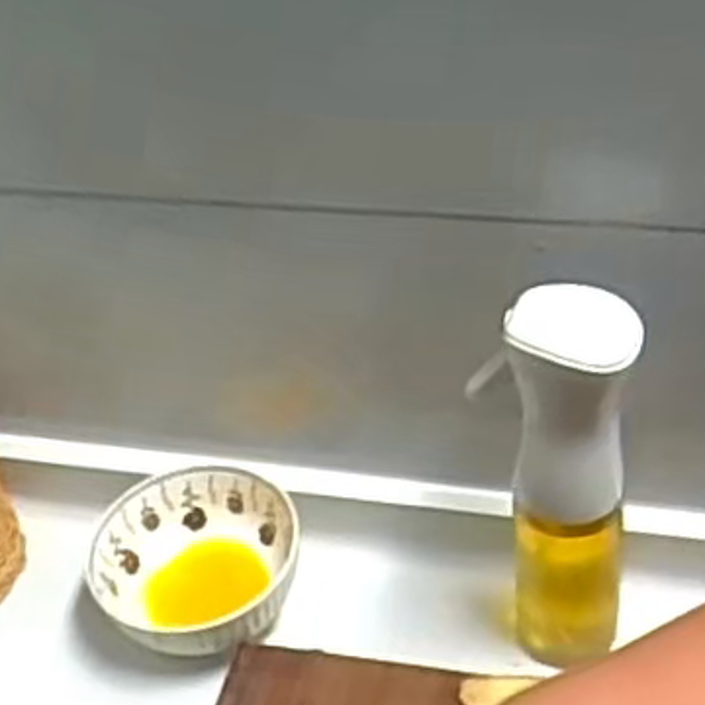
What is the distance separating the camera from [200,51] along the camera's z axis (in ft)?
1.643

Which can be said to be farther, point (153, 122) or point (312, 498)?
point (312, 498)

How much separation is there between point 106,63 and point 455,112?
0.153 metres

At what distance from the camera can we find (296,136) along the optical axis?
0.554m

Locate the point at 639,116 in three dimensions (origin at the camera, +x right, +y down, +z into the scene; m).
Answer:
(0.130, -0.107, 0.555)

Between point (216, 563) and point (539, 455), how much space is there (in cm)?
24.8

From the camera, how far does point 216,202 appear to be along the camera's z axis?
59.0 cm

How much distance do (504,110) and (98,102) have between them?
0.178 metres

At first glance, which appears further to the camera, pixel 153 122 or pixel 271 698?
pixel 271 698

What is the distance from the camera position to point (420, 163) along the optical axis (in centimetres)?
58.6

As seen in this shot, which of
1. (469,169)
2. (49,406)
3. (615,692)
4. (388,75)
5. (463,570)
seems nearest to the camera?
(615,692)

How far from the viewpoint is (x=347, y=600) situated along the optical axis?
28.16 inches

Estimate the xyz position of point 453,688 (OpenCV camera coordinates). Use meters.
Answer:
(0.050, 0.168, 0.601)

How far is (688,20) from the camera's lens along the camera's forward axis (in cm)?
49.9

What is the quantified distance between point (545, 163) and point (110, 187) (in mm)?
208

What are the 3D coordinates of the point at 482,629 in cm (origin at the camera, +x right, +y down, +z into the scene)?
(7.3, 15.6, 67.9)

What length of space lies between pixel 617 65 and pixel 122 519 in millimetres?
364

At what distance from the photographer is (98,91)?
53.2 centimetres

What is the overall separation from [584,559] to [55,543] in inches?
13.22

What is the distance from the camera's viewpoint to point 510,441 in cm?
78.3

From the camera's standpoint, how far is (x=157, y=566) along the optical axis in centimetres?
70.0

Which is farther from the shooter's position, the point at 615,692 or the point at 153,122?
the point at 153,122

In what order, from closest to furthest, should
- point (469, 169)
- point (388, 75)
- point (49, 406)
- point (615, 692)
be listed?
point (615, 692) → point (388, 75) → point (469, 169) → point (49, 406)
